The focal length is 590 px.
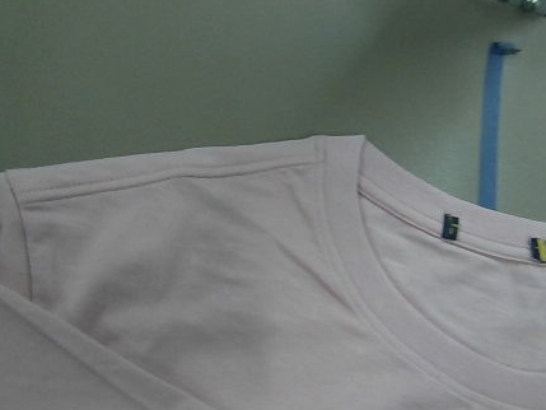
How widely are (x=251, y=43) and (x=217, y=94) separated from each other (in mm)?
35

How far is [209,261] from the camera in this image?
242 mm

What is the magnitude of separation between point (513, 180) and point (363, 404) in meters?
0.137

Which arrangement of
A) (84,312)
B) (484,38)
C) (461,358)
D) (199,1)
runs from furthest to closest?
(484,38)
(199,1)
(461,358)
(84,312)

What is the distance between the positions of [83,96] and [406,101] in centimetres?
15.3

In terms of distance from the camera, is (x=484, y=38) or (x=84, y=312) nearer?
(x=84, y=312)

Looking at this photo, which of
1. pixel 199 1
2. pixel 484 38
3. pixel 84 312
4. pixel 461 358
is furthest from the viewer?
pixel 484 38

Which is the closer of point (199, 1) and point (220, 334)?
point (220, 334)

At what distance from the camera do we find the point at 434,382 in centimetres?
24.2

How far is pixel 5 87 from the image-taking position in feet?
0.834

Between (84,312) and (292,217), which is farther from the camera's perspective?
(292,217)

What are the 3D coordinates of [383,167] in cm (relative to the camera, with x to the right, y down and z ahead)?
(5.2, -1.8, 27.7)

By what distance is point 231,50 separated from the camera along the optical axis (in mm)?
284

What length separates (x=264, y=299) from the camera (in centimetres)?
24.1

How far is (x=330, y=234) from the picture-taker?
0.846 feet

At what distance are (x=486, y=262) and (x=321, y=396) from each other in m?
0.100

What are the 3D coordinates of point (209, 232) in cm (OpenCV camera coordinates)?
(-2.6, 1.1, 24.7)

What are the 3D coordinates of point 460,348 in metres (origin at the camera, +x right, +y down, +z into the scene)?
(0.080, 0.061, 0.250)

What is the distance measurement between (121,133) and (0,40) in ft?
0.219

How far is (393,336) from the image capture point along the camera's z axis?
0.246 metres

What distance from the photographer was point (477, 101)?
30.5cm

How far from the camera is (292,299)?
24.3cm

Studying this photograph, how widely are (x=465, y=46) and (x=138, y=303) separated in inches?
8.54
